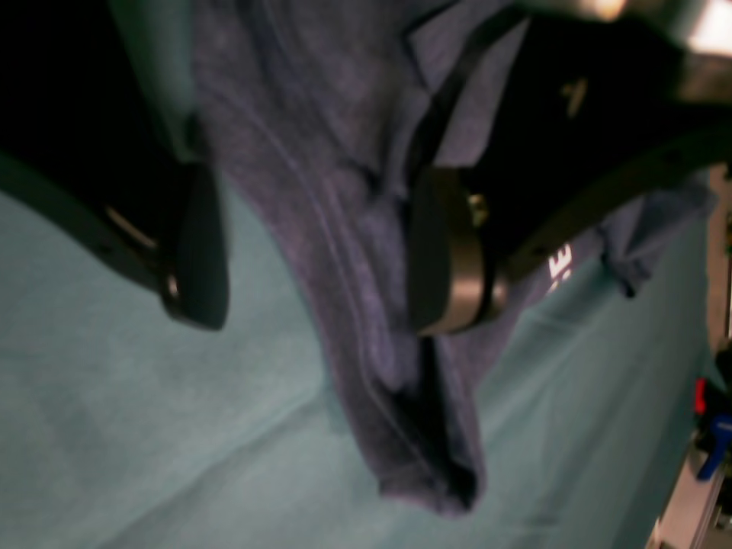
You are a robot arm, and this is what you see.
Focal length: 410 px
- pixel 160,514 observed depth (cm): 12.6
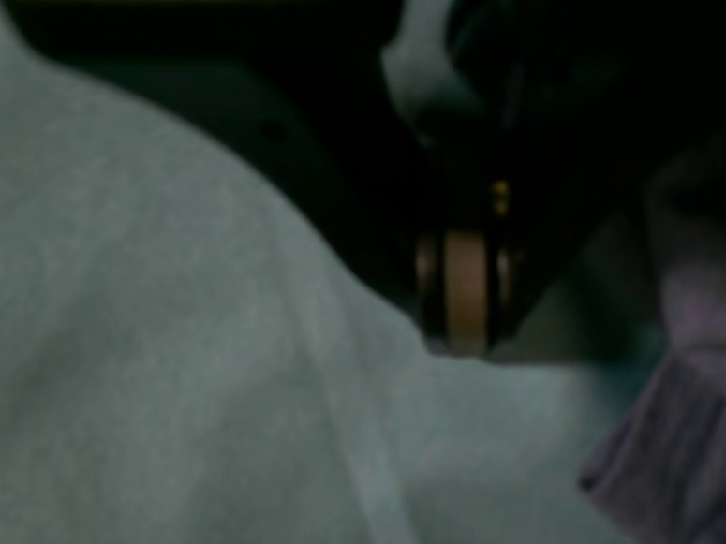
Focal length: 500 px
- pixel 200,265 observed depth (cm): 11.7
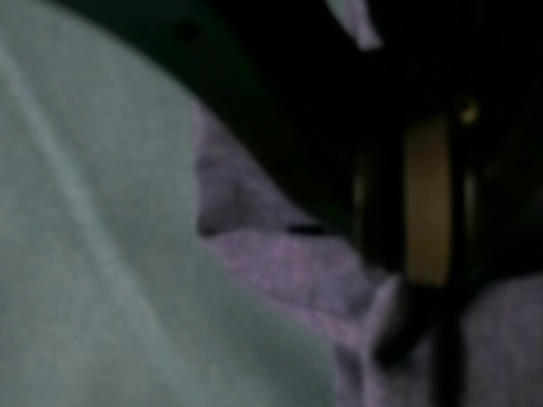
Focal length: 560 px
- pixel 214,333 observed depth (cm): 18.7
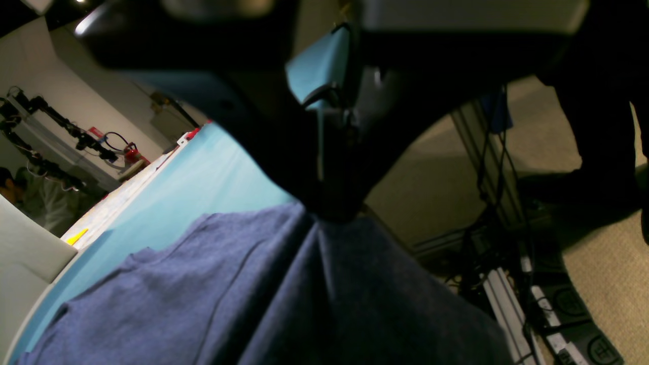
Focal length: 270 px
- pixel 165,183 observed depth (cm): 68.2
